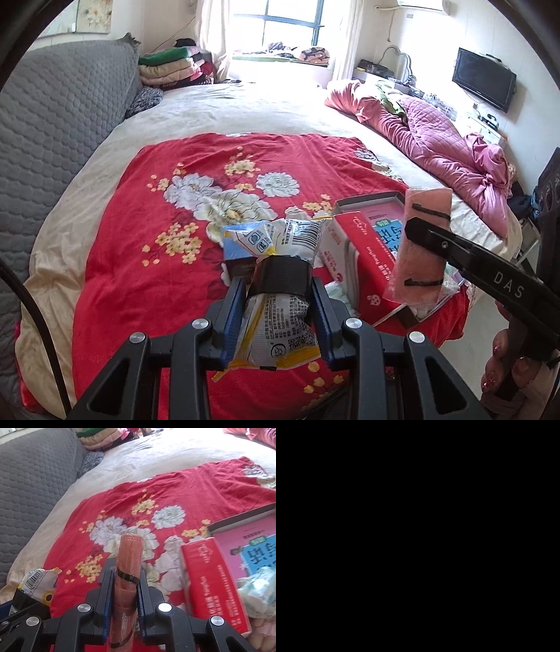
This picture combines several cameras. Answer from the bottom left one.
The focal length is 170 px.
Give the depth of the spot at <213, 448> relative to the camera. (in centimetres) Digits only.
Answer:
77.9
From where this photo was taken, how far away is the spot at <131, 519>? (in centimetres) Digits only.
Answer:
56.6
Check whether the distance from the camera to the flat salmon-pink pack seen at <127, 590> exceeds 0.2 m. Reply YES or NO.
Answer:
NO
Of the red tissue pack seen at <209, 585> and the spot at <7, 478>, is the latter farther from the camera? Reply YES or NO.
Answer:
YES
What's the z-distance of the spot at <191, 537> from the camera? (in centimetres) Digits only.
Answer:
40.7
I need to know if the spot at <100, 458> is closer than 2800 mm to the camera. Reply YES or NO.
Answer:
YES
